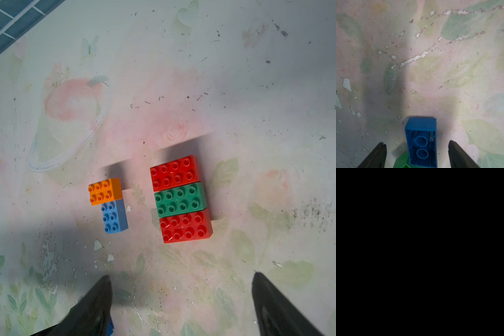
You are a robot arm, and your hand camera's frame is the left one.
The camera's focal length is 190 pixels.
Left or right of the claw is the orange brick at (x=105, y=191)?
Going by the photo, left.

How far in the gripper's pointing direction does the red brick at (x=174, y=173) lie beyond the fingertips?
Around 15.7 cm forward.

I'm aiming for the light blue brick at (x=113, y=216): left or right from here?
Left, I think.

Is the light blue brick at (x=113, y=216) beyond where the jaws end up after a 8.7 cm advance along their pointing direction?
yes

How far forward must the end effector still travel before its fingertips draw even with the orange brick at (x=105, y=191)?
Around 18.8 cm to go.

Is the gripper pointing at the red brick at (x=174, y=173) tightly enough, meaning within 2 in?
yes

